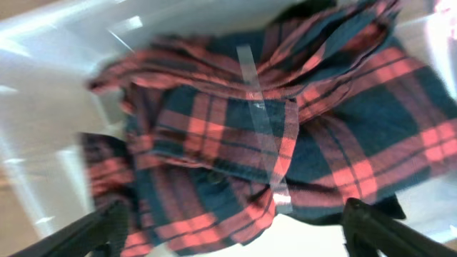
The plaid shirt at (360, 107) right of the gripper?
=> yes
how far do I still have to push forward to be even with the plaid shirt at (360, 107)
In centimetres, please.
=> 10.7 cm
